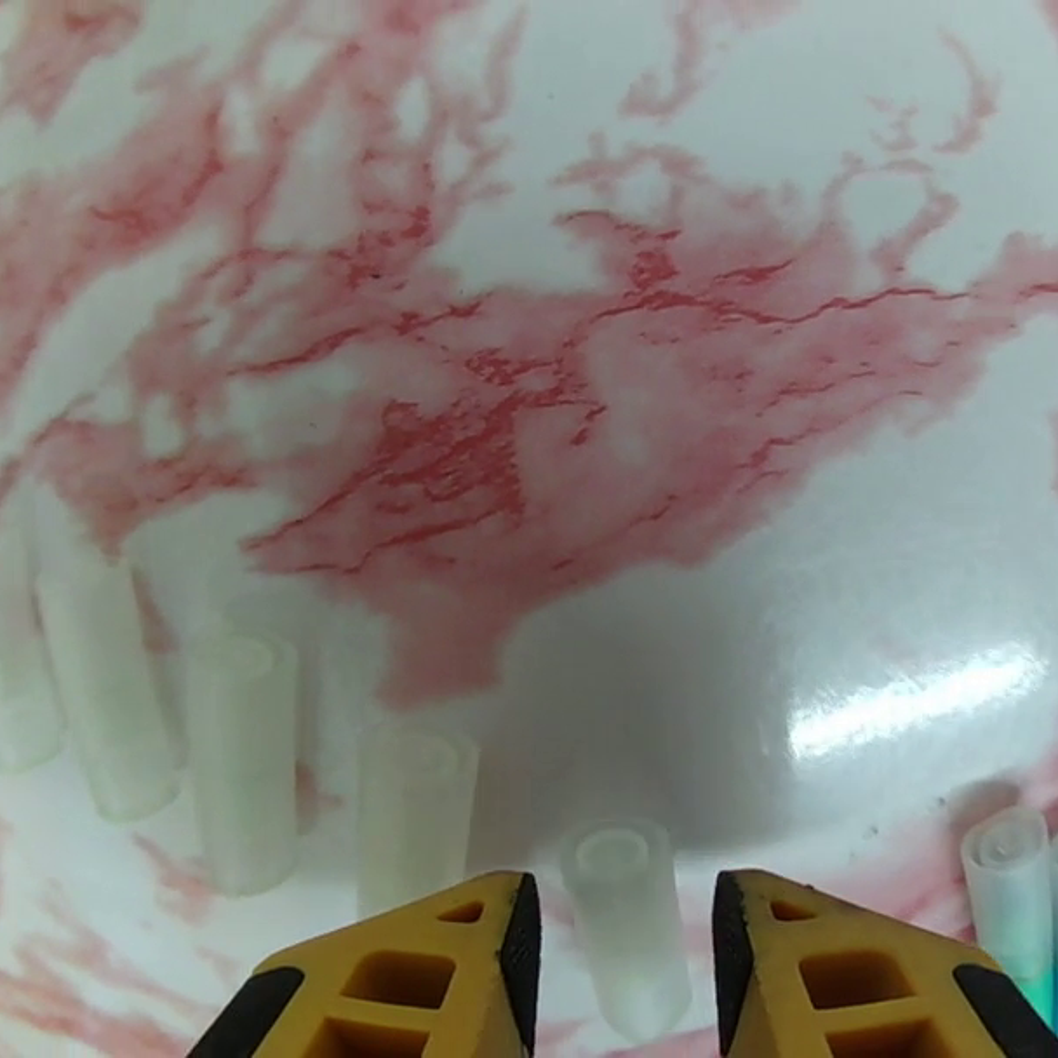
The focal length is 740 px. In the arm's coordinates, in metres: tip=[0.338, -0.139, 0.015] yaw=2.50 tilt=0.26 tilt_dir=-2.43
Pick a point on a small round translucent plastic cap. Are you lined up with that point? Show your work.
Small round translucent plastic cap: at (616, 865)
Where the gripper would land: (641, 855)
Offset right in the image ≈ -0.004 m
Offset up in the image ≈ -0.002 m
Image right, in the arm's axes = (cos(yaw), sin(yaw)) = (cos(2.50), sin(2.50)) = (-0.801, 0.598)
Image up, in the arm's axes = (-sin(yaw), cos(yaw)) = (-0.598, -0.801)
Move = offset right × image right + offset up × image up = -0.004 × (-0.801, 0.598) + (-0.002) × (-0.598, -0.801) = (0.004, -0.001) m
Goal = tip + move = (0.338, -0.139) + (0.004, -0.001) = (0.342, -0.140) m
Distance to move = √(0.004² + (-0.001)²) = 0.004 m
Lined up (within 0.02 m)? 0.004 < 0.02, so yes
